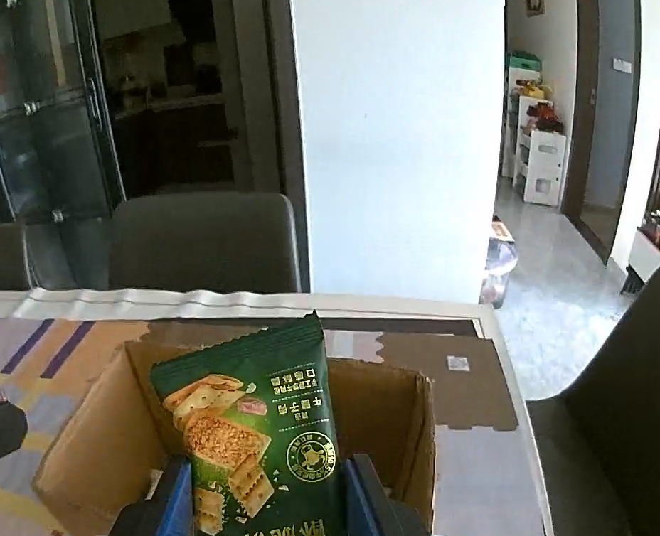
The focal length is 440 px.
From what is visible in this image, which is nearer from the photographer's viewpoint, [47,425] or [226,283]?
[47,425]

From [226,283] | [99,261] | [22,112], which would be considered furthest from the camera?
[99,261]

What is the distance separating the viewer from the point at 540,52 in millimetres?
3222

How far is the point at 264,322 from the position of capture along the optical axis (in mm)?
590

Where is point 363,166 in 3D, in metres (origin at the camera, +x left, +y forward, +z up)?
(-0.106, 1.303, 0.307)

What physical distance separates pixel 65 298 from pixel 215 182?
287.8 cm

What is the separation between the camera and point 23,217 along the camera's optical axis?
5.450ft

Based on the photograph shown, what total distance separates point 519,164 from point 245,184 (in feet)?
8.57

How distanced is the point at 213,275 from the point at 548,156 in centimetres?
313.2

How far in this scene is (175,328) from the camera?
58.0cm

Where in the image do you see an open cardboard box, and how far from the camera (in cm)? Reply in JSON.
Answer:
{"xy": [92, 428], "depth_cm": 25.3}

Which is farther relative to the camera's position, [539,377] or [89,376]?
[539,377]

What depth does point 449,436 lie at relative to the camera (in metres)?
0.41

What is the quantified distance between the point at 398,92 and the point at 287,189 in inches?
18.05

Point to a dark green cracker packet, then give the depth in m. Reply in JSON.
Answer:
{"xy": [262, 478], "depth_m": 0.101}

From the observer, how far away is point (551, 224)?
2.93 meters

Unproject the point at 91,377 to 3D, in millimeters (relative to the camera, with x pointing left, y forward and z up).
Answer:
(303, 486, -133)

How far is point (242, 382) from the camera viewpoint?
113 millimetres

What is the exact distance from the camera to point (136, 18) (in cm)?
296.5
